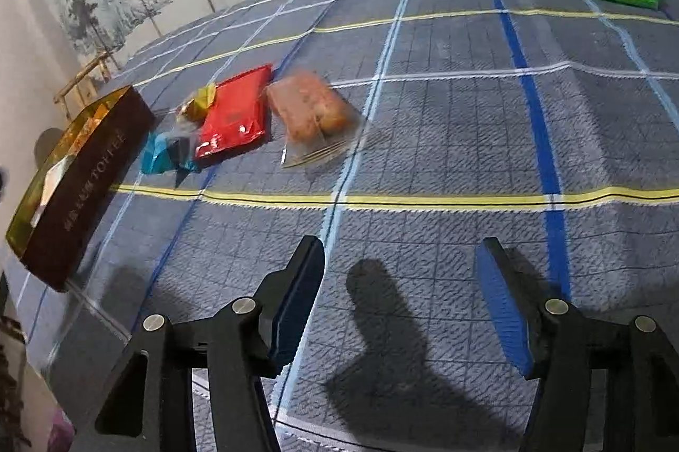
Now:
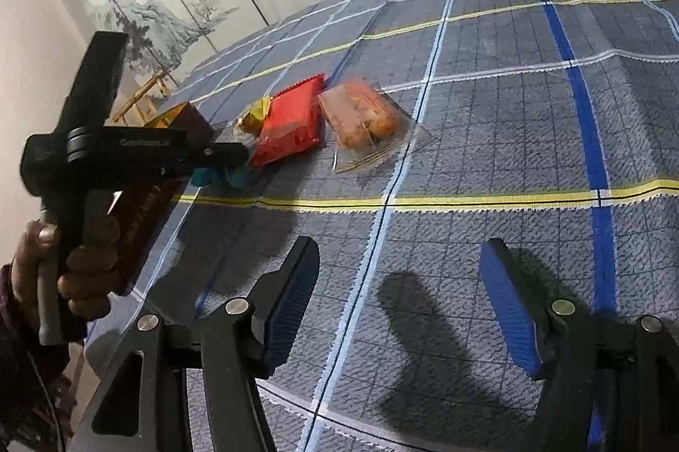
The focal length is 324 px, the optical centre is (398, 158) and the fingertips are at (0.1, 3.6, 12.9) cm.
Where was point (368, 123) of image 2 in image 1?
[319, 117]
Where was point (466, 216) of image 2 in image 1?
[420, 216]
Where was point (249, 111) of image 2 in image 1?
[194, 99]
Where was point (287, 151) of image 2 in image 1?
[233, 142]
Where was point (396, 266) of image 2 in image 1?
[349, 266]
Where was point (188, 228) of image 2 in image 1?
[127, 220]
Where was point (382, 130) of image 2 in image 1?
[333, 126]
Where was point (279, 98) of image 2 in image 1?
[225, 87]
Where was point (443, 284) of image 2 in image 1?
[398, 284]
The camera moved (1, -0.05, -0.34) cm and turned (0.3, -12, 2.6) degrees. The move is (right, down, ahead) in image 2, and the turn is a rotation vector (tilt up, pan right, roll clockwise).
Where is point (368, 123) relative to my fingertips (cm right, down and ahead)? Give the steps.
In image 1: (319, 117)
Lens distortion: too large to triangulate
Depth: about 19.6 cm
Right of the camera = (x - centre x) * depth / focal length = (368 - 398) * 19.6 / 324 = -1.8 cm
Down from the camera = (y - centre y) * depth / focal length = (123 - 158) * 19.6 / 324 = -2.1 cm
Offset = (right, down, depth) - fingertips = (-1.8, -2.1, 19.6) - (0.1, 3.6, 12.9) = (-1.9, -5.7, 6.7) cm
Would closing now pinch that exact spot? no
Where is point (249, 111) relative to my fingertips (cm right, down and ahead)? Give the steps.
In image 1: (194, 99)
Lens distortion: too large to triangulate
Depth: about 27.8 cm
Right of the camera: about -13.9 cm
Down from the camera: about -4.4 cm
Offset = (right, down, depth) - fingertips = (-13.9, -4.4, 27.8) - (0.1, 3.6, 12.9) = (-14.0, -8.0, 14.9) cm
Would closing now pinch that exact spot? no
